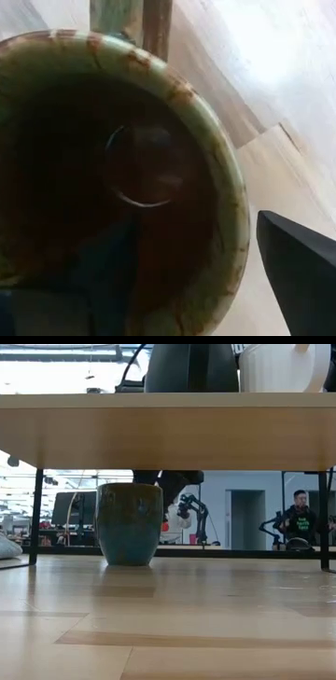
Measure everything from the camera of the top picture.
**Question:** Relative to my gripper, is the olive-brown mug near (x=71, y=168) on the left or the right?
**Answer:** Left, judging by the image.

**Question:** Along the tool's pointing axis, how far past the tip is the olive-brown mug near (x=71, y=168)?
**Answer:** Around 53mm to go.

